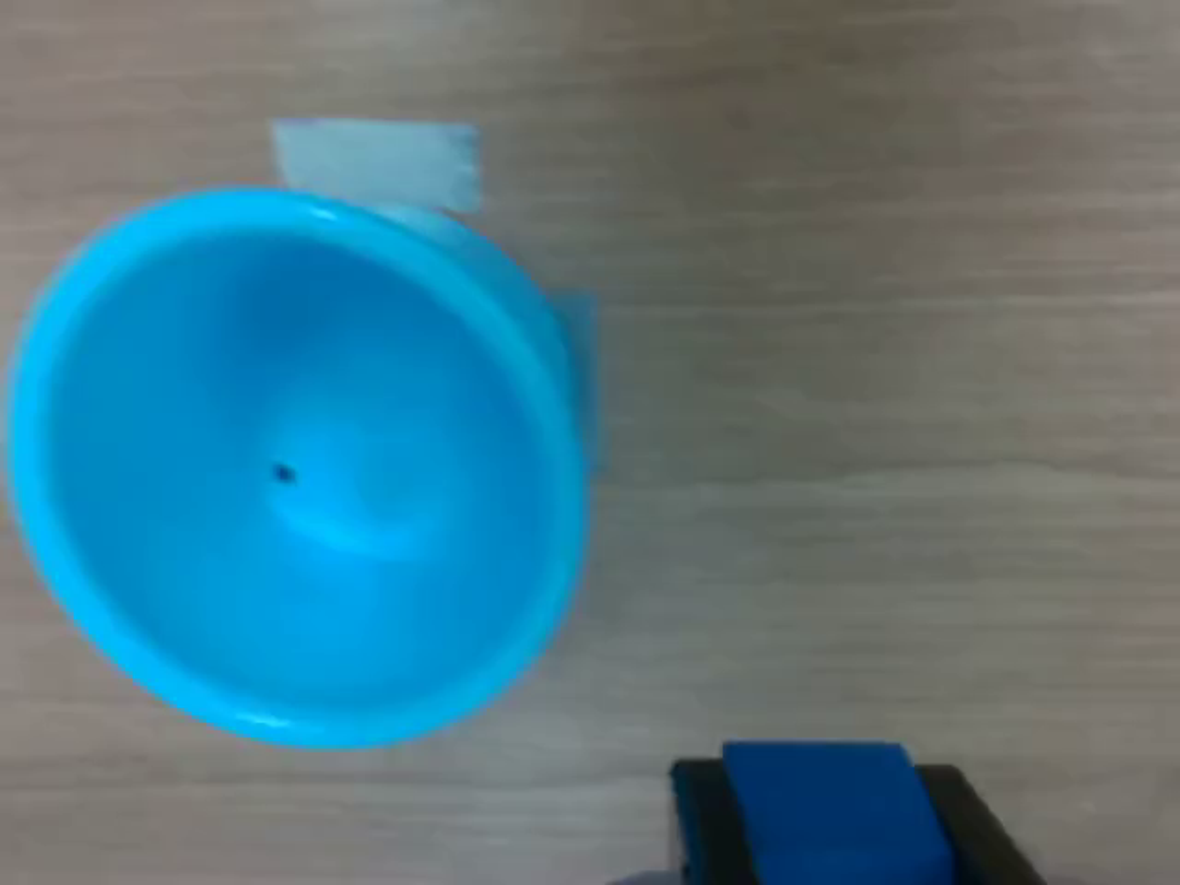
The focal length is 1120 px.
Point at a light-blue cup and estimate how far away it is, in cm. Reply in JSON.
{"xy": [297, 460], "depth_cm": 26.4}
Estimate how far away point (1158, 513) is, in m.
0.256
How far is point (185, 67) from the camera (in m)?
0.247
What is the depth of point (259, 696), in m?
0.214
